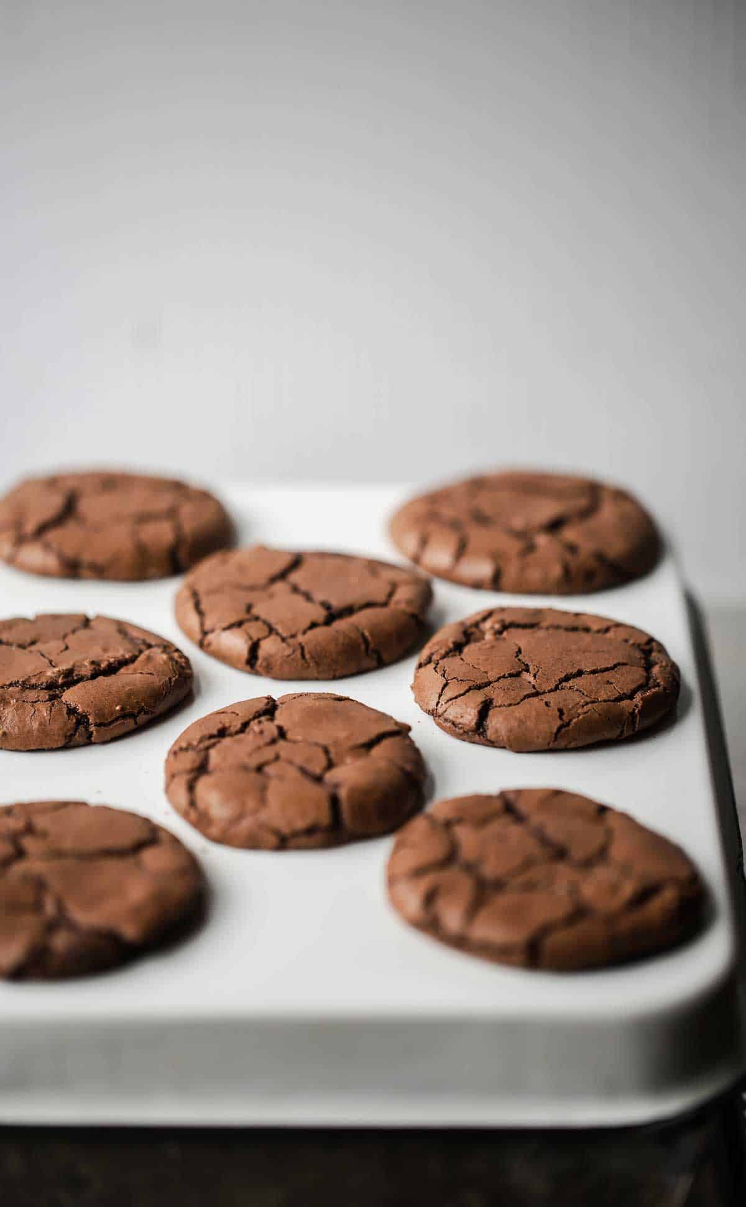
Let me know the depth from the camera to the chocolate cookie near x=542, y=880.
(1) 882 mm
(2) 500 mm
(2)
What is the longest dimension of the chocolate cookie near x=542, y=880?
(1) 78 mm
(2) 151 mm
(1)
